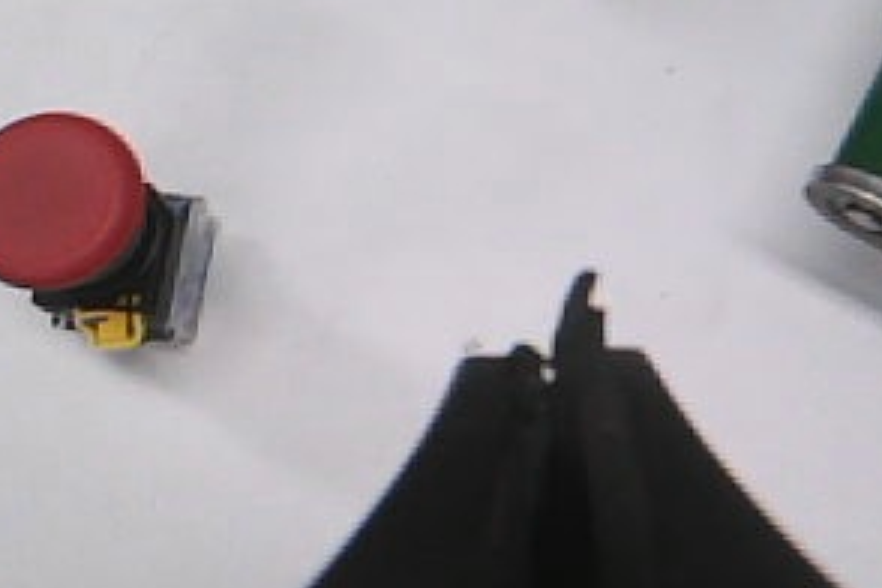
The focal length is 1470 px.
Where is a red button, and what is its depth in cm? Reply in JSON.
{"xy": [49, 208], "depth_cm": 30.3}
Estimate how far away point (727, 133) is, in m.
0.383
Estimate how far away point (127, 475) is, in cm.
35.8
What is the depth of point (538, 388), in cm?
11.4
